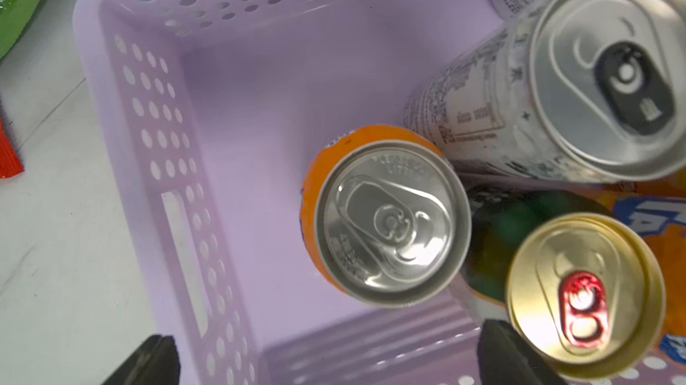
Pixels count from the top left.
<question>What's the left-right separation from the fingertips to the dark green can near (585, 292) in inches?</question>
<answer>Right by 3.8 in</answer>
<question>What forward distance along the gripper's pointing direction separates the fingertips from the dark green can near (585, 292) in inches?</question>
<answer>~1.0 in</answer>
